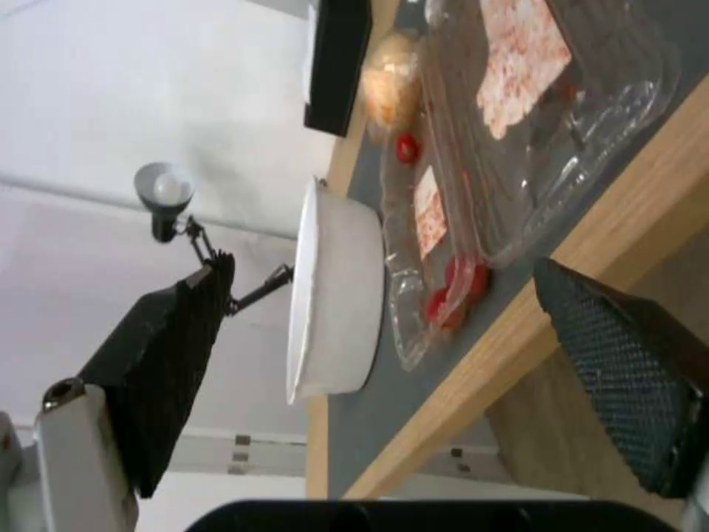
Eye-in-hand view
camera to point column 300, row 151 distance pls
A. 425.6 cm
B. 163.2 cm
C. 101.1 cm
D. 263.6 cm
C

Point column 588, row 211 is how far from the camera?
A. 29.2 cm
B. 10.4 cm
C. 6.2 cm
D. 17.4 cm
D

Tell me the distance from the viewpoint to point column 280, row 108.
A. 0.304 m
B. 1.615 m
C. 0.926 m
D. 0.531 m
C

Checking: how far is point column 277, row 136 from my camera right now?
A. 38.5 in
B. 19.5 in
A

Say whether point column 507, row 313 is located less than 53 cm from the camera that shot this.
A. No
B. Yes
B

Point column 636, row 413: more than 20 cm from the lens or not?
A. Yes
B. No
B

